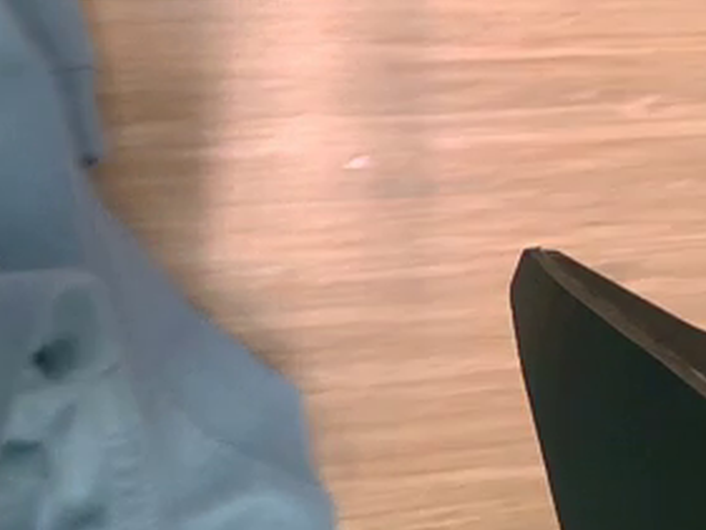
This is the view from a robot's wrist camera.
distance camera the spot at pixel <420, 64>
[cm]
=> 24.8cm
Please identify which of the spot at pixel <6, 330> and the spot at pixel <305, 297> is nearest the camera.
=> The spot at pixel <6, 330>
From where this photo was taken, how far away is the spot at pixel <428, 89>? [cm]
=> 25.0cm
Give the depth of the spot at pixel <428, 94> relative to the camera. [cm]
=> 25.1cm
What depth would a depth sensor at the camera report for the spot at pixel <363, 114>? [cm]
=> 24.7cm
